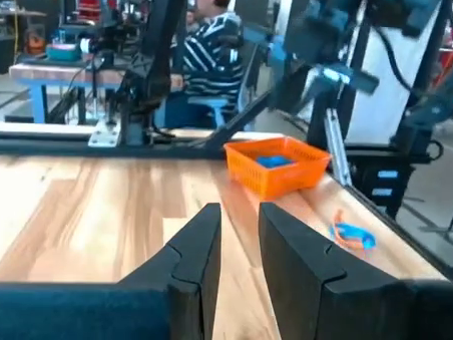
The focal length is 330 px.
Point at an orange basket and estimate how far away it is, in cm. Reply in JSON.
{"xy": [273, 183], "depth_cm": 48.5}
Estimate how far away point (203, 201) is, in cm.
47.7
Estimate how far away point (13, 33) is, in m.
4.88
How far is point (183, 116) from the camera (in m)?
2.04
